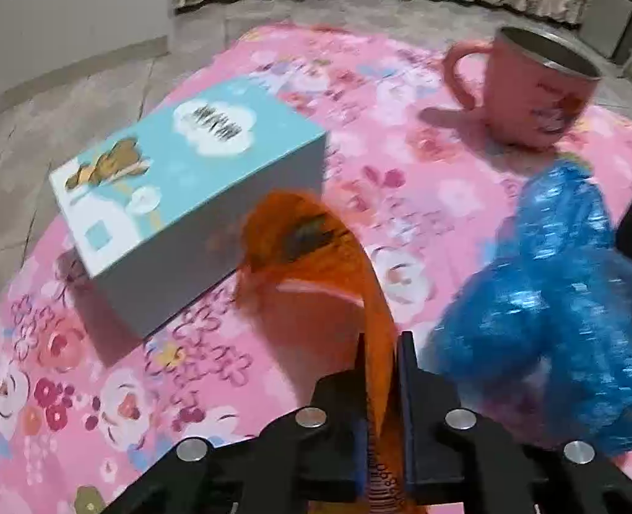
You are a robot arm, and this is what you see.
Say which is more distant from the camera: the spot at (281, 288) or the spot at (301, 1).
The spot at (301, 1)
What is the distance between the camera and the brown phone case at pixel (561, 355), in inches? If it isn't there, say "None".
None
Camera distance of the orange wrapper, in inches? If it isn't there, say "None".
About 5.6in
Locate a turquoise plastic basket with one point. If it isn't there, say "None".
None
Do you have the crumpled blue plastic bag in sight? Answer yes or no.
Yes
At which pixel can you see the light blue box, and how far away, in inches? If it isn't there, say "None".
(187, 191), 5.1in
